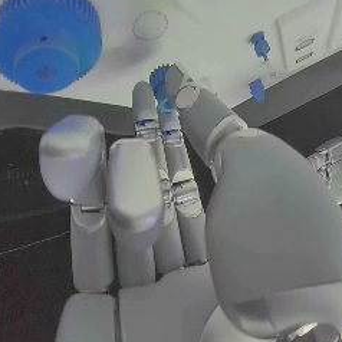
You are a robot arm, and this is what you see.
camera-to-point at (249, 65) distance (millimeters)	191
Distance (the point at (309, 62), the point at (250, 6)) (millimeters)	185
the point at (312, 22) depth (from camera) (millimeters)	121
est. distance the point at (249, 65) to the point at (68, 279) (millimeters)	664
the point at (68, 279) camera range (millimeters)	553
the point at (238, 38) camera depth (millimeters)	140
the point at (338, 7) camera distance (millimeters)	106
